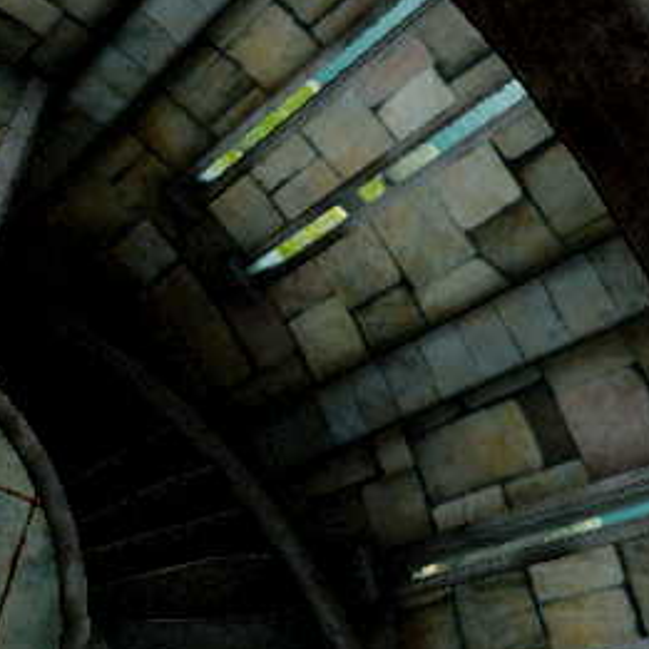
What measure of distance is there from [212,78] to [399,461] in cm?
340

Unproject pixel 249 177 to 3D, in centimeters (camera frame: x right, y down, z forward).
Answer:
(-66, -128, 663)

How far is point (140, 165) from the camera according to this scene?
6879mm

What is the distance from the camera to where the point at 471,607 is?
20.2ft

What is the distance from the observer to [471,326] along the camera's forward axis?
19.9ft

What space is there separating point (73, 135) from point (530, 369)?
164 inches

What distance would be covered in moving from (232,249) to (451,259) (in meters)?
2.03

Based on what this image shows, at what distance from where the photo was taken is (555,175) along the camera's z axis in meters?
5.56

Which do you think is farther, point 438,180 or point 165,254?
point 165,254

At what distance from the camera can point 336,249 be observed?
6.62 metres

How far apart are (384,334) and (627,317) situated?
1885 millimetres

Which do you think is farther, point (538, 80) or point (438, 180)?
point (438, 180)

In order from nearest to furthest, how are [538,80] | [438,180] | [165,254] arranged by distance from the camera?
1. [538,80]
2. [438,180]
3. [165,254]

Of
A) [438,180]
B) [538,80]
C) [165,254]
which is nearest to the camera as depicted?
[538,80]

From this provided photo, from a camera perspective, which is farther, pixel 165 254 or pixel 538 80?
pixel 165 254

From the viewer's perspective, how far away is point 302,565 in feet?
23.1

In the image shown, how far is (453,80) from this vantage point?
18.4ft

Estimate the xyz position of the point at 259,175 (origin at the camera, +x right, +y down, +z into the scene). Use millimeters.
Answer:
(-566, -1289, 6585)

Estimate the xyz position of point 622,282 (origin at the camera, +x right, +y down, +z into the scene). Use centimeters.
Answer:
(187, -32, 540)

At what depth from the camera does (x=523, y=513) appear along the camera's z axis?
19.5 ft

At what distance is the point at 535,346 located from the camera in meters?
5.81

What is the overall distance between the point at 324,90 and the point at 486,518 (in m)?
3.33

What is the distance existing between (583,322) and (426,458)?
168 cm
